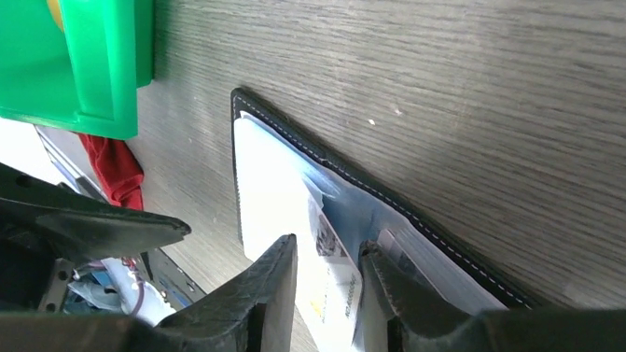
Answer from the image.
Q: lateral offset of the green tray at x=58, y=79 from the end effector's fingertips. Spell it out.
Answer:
left: fifteen centimetres
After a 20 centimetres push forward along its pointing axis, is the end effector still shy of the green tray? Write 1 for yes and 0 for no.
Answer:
0
